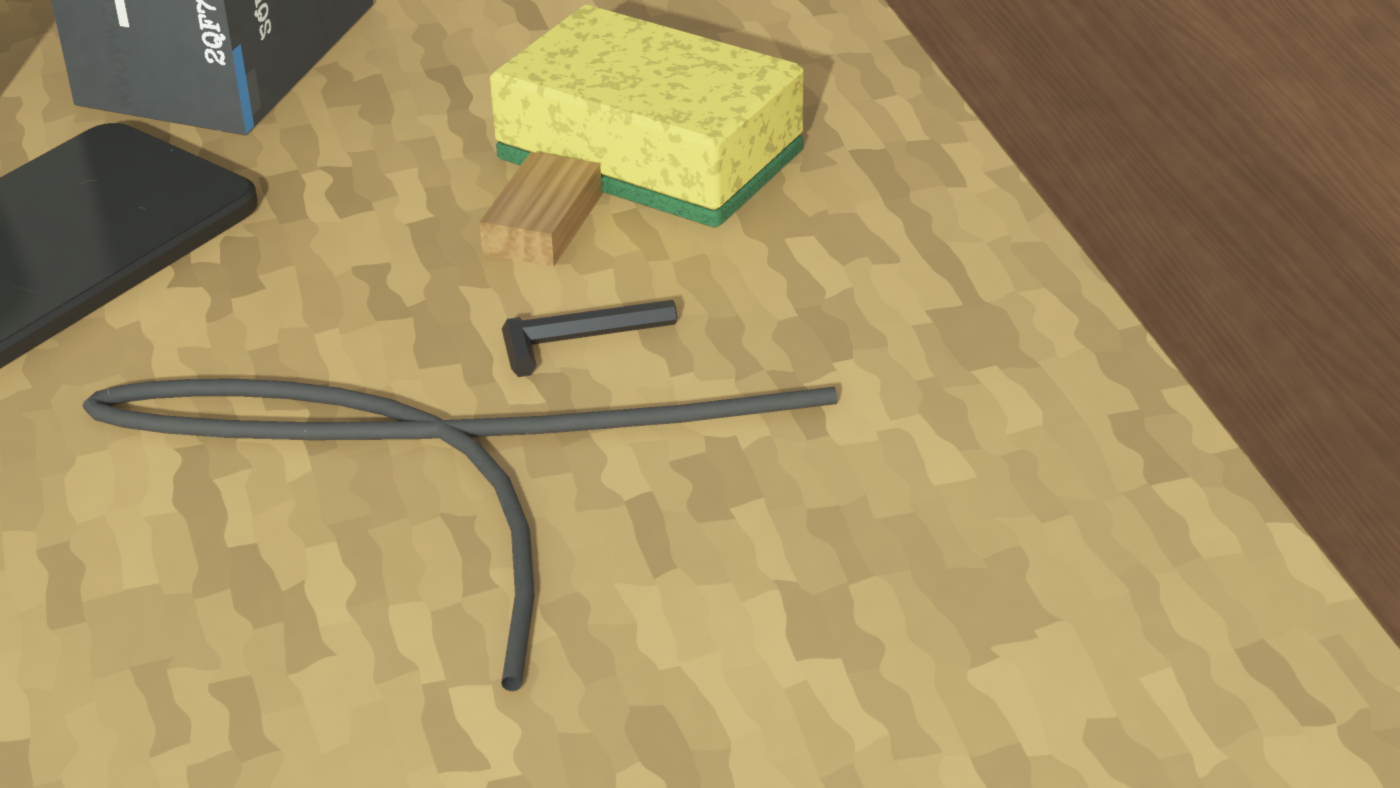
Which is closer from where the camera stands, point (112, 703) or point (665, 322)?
point (112, 703)

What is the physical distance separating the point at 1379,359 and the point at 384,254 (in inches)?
59.26

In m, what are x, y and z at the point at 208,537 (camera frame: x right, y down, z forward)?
(-0.130, 0.038, 0.607)

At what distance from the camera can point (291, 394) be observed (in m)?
0.65

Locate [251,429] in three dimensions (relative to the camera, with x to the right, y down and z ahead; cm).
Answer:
(-12.4, 1.0, 63.7)

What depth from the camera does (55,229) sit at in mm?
712

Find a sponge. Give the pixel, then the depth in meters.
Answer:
[652,112], 0.713 meters

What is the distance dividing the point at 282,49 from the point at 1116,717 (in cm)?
38.8

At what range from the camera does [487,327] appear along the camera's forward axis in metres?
0.68

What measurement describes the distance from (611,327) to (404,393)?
0.06 m

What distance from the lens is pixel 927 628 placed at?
57.3 cm

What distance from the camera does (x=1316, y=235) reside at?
7.220 feet

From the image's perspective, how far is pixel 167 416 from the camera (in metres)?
0.64

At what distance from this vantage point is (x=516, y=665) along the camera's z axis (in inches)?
22.03

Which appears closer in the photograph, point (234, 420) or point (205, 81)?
point (234, 420)

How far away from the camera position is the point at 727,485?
0.62 metres

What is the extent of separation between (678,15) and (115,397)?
276 mm

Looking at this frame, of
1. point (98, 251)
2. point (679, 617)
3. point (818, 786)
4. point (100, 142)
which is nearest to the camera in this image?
point (818, 786)
